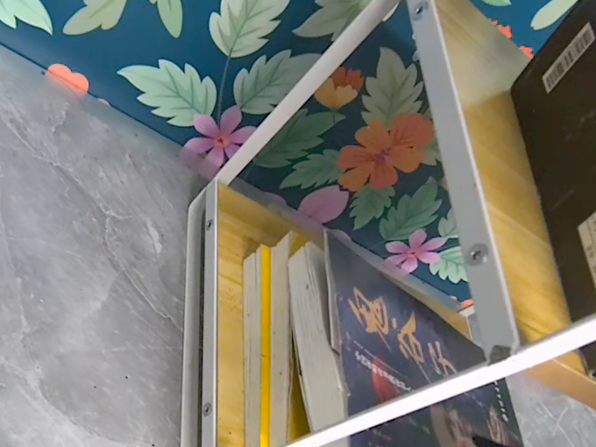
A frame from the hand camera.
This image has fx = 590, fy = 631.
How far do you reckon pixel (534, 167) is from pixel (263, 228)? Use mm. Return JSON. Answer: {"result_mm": 190}
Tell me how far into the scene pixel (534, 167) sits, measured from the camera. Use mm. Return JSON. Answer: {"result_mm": 296}
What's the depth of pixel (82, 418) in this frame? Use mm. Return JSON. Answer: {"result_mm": 299}
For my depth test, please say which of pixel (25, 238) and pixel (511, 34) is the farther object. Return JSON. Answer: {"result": "pixel (511, 34)"}
